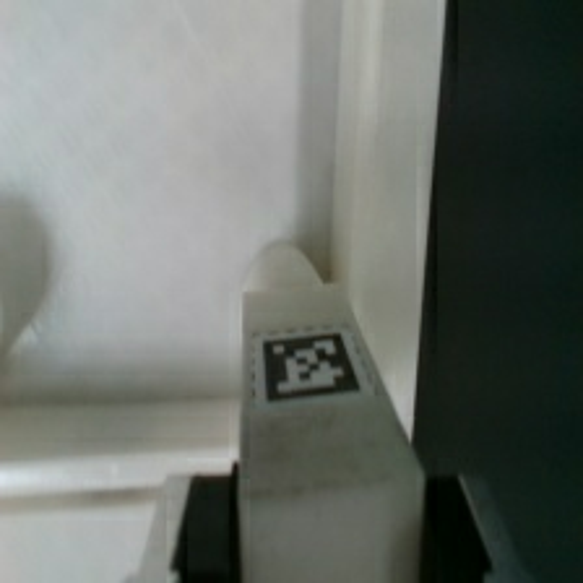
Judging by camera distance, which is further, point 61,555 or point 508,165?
point 508,165

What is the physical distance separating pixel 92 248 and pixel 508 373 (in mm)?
176

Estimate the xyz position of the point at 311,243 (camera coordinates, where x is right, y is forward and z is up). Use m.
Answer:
(0.006, 0.161, 0.010)

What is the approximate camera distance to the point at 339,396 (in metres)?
0.078

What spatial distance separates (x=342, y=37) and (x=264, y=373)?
0.314 feet

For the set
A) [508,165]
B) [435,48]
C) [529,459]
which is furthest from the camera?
[529,459]

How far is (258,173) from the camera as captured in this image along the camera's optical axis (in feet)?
0.506

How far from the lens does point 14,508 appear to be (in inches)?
5.05

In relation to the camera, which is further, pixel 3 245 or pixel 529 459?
pixel 529 459

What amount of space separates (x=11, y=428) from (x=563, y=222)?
222 millimetres

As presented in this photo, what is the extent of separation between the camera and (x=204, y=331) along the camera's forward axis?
159mm

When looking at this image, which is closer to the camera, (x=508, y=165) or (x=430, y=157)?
(x=430, y=157)

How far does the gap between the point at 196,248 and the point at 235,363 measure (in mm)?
30

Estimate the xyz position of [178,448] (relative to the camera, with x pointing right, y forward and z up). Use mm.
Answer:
(-39, 138, -31)

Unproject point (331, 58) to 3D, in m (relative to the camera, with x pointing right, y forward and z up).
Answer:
(0.013, 0.153, 0.048)

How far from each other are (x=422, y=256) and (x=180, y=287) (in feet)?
0.289

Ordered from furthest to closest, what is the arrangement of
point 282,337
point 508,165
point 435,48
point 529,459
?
point 529,459
point 508,165
point 435,48
point 282,337

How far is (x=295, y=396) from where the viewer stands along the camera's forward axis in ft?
0.257

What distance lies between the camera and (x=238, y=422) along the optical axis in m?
0.152

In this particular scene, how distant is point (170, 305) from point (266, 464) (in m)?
0.099

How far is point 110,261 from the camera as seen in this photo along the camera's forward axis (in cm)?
14.9

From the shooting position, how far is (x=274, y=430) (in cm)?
7.2

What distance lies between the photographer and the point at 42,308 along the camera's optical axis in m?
0.147
